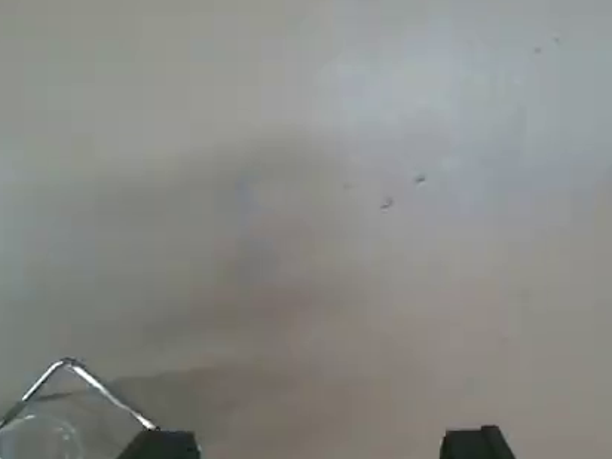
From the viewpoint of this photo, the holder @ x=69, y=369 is 511 mm away.
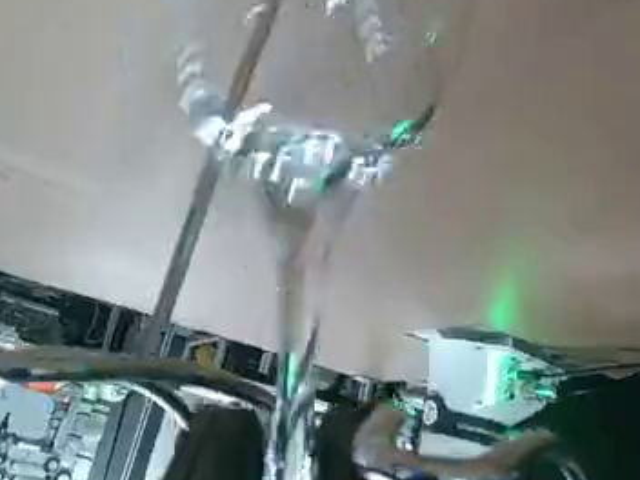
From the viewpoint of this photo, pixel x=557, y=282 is 759 mm away.
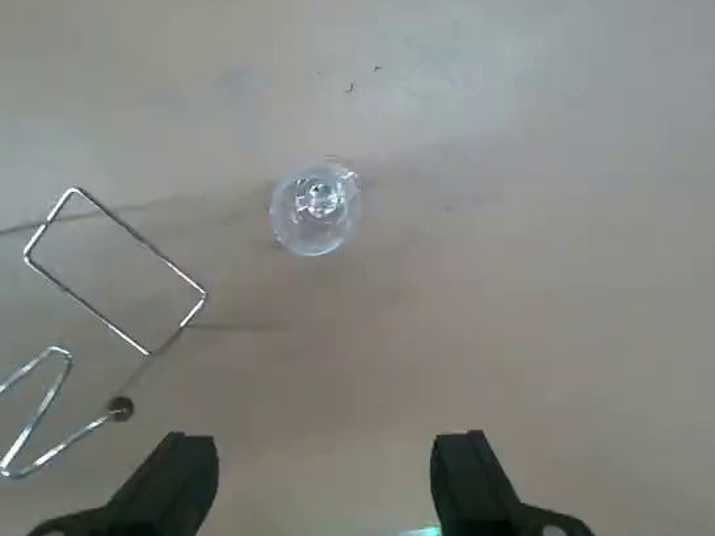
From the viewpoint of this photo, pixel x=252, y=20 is 537 mm away.
